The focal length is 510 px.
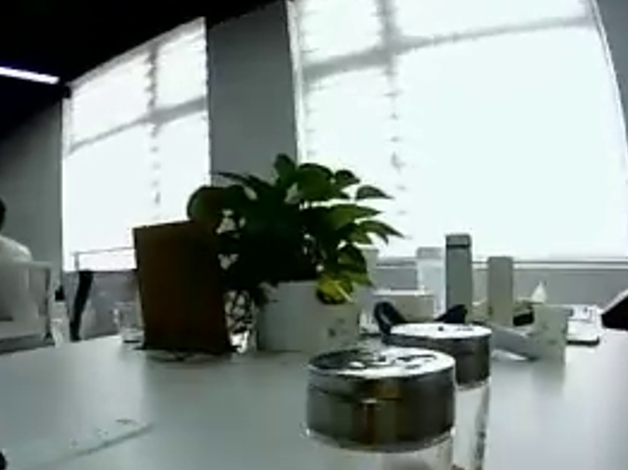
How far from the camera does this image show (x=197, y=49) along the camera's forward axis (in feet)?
10.910

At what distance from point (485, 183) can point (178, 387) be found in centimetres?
207.4

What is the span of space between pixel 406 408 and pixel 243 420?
1.235ft

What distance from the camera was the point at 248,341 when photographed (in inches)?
37.56

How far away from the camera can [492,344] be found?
0.794m

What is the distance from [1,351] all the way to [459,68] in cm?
274.8

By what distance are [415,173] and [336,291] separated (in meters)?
1.767

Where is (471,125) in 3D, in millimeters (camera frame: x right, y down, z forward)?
(794, -558, 2409)

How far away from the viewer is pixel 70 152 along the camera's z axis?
4003 millimetres

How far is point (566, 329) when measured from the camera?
759mm

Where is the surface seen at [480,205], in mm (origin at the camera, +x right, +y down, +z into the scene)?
(818, -165, 2380)

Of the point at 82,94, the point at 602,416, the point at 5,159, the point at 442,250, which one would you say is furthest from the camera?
the point at 5,159

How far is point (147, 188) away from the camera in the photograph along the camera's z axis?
351.5 centimetres

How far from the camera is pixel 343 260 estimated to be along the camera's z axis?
0.938 m

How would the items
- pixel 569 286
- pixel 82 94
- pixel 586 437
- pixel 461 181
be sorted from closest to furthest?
1. pixel 586 437
2. pixel 569 286
3. pixel 461 181
4. pixel 82 94

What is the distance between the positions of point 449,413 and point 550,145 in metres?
2.393

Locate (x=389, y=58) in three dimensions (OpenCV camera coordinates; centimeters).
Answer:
(43.4, -96.1, 261.9)

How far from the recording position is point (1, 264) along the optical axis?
7.167ft

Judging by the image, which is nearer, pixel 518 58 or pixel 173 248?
pixel 173 248

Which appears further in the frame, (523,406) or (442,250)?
(442,250)

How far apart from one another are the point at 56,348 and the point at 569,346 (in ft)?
3.493

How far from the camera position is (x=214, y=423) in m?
0.477
